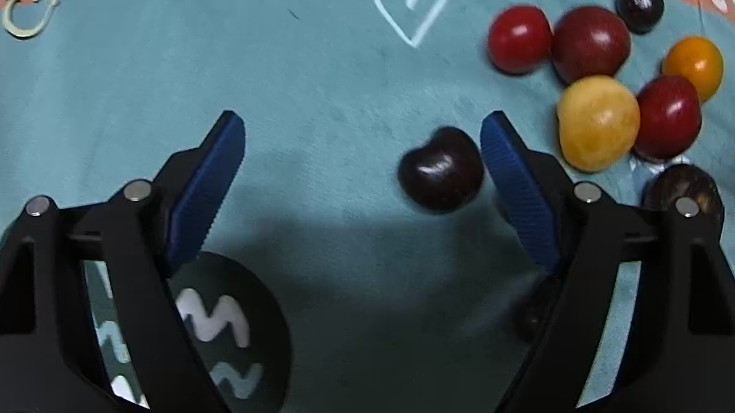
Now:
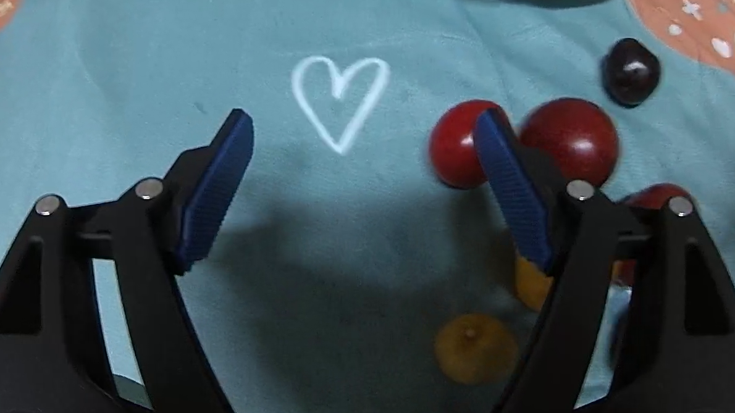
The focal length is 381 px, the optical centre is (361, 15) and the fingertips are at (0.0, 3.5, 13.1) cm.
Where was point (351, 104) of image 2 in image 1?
[421, 12]
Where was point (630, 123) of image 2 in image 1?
[639, 45]
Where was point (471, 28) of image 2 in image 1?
out of view
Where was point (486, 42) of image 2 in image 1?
out of view
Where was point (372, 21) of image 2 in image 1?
out of view
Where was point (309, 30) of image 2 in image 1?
out of view
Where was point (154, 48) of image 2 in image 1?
out of view
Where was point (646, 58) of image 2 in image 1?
out of view
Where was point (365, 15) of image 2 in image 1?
out of view
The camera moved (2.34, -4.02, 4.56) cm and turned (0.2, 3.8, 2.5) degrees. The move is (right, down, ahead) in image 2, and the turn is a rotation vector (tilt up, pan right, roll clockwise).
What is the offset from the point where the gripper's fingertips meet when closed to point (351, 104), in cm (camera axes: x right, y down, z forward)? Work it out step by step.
Same point in image 1: (421, 12)
Lens distortion: small
Without the rotation = (421, 12) rotated by (-0.2, -3.8, -2.5) degrees = (395, 11)
Parallax in y = 11 - 104 = -93 px
Pixels from centre = 11 - 15 = -4 px
Depth = (focal length · move down - pixels from centre · move ahead) / parallax = (381 · (-4.02) - (-4) · 4.56) / (-93) = (-1531.62 - (-18.24)) / (-93) = -1513.38 / (-93) = 16.3 cm
Right of the camera = (x - centre x) · depth / focal length = (351 - 361) · 16.3 / 381 = -0.4 cm
Down from the camera = (y - centre y) · depth / focal length = (104 - 15) · 16.3 / 381 = 3.8 cm
From the fingertips = (right, down, depth) - fingertips = (-0.4, 3.8, 16.3) - (0.0, 3.5, 13.1) = (-0.4, 0.3, 3.2) cm
Would closing now pinch that exact spot? no
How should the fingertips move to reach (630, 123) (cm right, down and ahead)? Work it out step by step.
Same point in image 1: (639, 45)
Lens distortion: too large to triangulate
Depth by eye ≈ 13.9 cm
Right of the camera ≈ 12.5 cm
Down from the camera ≈ 5.1 cm
From the fingertips = (right, down, depth) - fingertips = (12.5, 5.1, 13.9) - (0.0, 3.5, 13.1) = (12.5, 1.6, 0.8) cm
Would closing now pinch that exact spot? no
